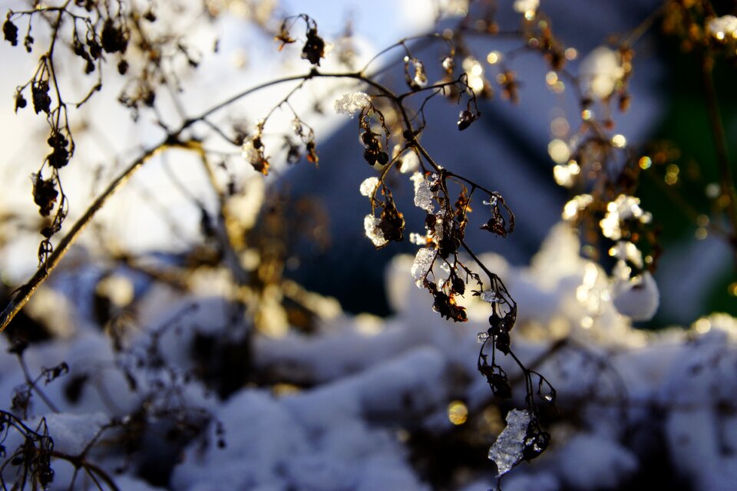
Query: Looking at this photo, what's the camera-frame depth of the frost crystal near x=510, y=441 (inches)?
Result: 9.1 in
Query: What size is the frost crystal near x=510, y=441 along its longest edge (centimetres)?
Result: 1.7 cm
